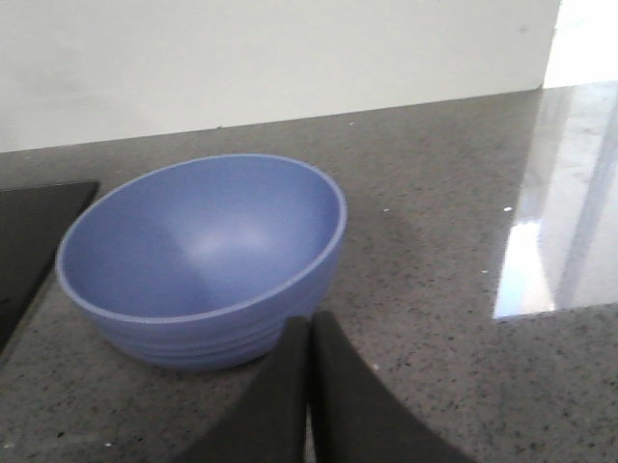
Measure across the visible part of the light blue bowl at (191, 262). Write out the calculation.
Real size: about 14.8 cm
Edge pixels: (108, 339), (311, 167)
Size in pixels = sqrt((311 - 108)^2 + (339 - 167)^2) = 266 px
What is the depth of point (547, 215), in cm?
35.4
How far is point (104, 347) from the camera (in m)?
0.283
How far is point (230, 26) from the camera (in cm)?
49.8
